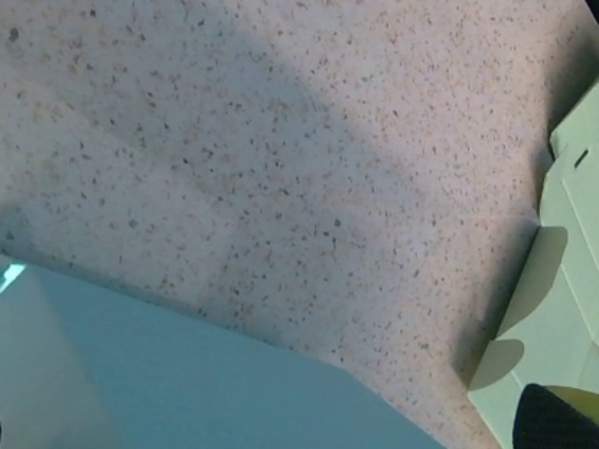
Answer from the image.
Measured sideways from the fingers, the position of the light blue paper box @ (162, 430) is 0.7 in to the left.
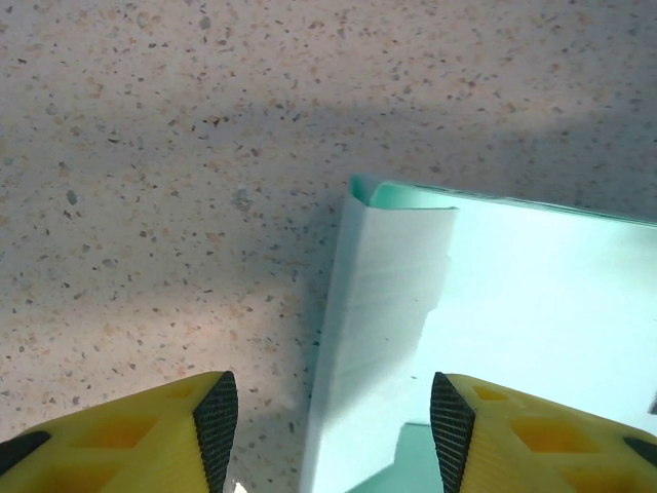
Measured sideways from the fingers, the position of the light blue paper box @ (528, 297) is 3.1 in to the right.
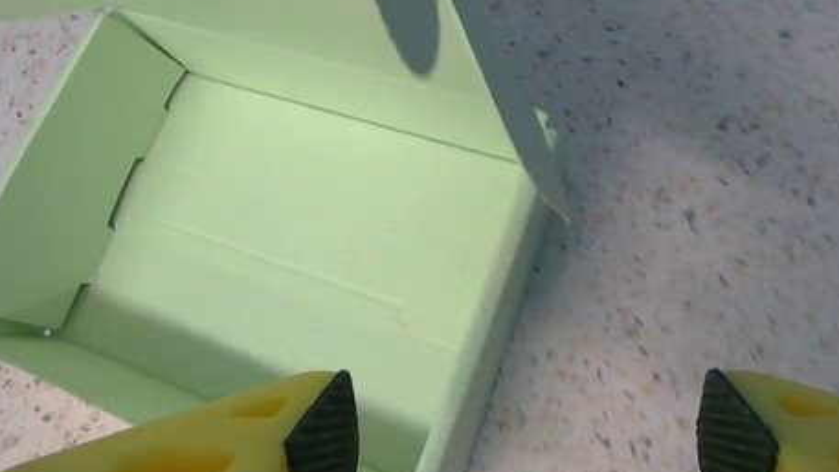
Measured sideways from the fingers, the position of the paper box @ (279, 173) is 3.2 in to the left.
